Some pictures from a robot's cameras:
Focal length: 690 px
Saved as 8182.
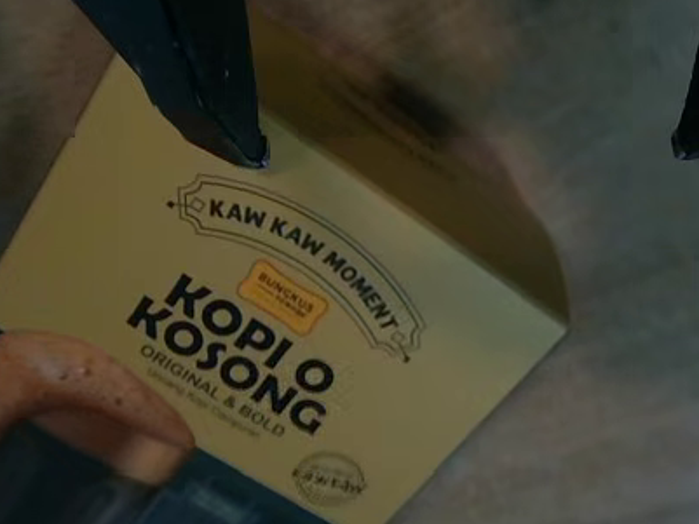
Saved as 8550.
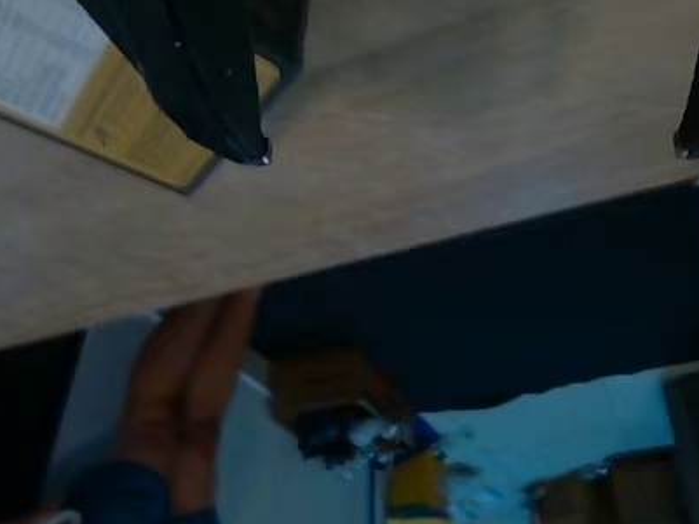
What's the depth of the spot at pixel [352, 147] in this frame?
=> 33.1 cm
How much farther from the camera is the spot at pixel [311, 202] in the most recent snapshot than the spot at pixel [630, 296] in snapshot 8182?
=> 18.4 cm
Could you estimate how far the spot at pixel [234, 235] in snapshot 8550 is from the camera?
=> 39.2 cm
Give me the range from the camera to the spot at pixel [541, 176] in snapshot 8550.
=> 34.5 cm
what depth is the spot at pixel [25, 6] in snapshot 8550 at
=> 17.2 cm
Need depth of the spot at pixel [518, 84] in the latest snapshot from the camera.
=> 29.6 cm
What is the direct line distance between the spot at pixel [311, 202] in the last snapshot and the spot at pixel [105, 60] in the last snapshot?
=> 18.8 cm
